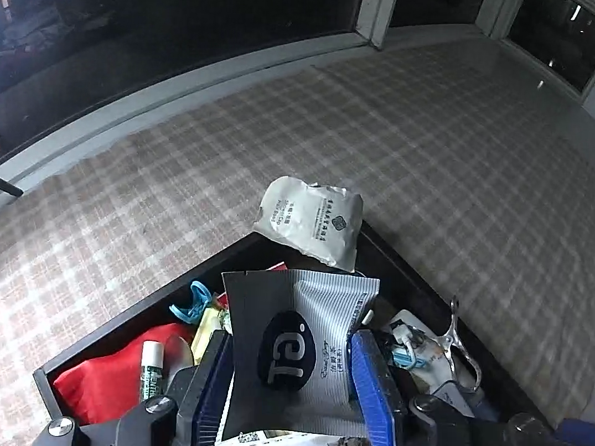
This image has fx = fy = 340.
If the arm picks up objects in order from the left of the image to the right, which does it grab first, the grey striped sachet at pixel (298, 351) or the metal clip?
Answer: The grey striped sachet.
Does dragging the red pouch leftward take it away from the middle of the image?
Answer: Yes.
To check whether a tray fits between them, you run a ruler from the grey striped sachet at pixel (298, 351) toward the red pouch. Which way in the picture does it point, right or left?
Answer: Left.
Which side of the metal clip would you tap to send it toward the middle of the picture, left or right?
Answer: Right.
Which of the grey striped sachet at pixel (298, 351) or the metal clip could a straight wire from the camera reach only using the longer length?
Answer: The metal clip.
